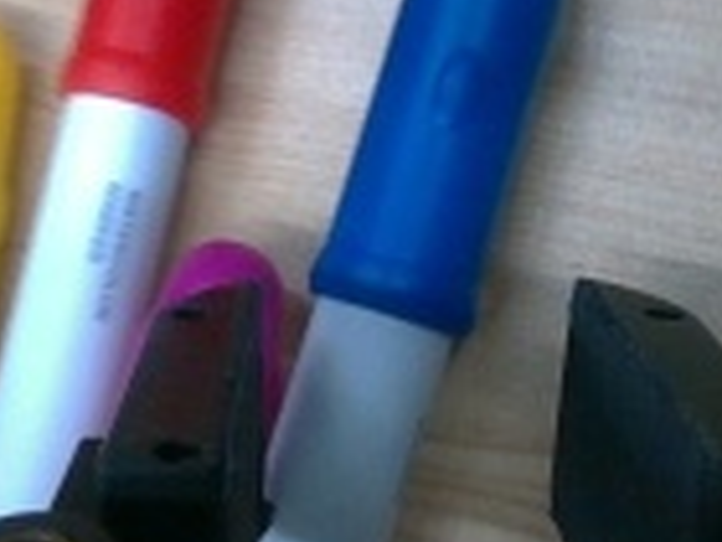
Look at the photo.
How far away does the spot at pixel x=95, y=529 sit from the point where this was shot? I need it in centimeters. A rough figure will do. 7 cm
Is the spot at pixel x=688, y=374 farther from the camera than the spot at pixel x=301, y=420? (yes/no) no
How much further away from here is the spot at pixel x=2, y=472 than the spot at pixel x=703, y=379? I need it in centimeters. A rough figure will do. 4 cm
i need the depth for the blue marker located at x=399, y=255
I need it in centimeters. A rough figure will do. 11 cm
